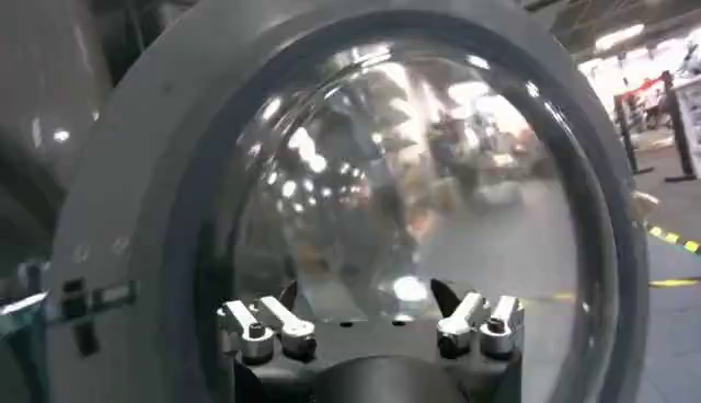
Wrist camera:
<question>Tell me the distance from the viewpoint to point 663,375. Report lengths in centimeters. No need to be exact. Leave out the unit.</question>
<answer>95</answer>
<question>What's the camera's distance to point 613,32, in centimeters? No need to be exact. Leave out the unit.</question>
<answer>727</answer>
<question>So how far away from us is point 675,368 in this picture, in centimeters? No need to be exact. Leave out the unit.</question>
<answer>96</answer>
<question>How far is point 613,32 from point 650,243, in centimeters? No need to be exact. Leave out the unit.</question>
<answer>741</answer>
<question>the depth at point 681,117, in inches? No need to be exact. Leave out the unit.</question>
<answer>135</answer>
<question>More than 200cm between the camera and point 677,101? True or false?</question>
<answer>true</answer>
